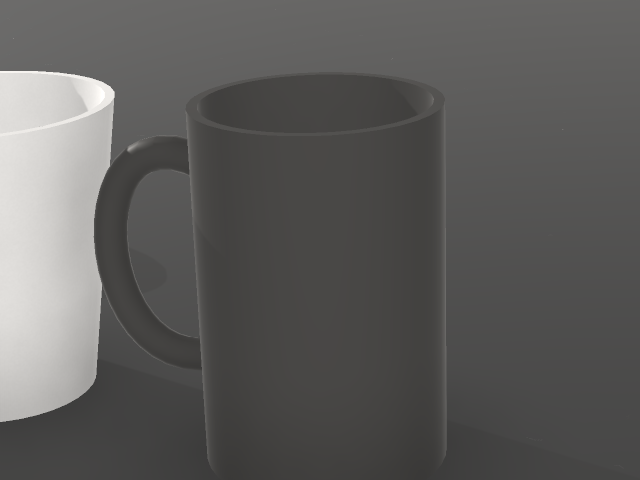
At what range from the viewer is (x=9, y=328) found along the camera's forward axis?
1.463 feet

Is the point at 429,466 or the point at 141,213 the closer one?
the point at 429,466

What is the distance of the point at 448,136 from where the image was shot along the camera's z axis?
0.750m

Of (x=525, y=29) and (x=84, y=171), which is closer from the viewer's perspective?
(x=84, y=171)

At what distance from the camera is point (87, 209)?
45.1 centimetres

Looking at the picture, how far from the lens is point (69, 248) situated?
448mm

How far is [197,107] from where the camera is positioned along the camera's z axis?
40.4 centimetres

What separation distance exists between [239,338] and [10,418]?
0.101 meters

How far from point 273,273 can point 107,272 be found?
0.247 feet

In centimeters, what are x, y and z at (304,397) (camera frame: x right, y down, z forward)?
(-0.4, 4.1, 39.4)

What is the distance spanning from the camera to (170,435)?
44.7 cm

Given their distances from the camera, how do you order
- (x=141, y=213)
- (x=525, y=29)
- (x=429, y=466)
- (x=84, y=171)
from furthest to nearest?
1. (x=525, y=29)
2. (x=141, y=213)
3. (x=84, y=171)
4. (x=429, y=466)

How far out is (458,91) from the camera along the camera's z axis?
2.747 ft

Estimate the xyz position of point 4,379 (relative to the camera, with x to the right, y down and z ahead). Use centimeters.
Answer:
(-9.5, 4.2, 45.3)

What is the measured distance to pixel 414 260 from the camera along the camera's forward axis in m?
0.392

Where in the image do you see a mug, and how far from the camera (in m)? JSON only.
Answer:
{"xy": [304, 273], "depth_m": 0.382}

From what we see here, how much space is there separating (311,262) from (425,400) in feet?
0.185

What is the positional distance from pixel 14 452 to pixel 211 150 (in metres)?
0.119
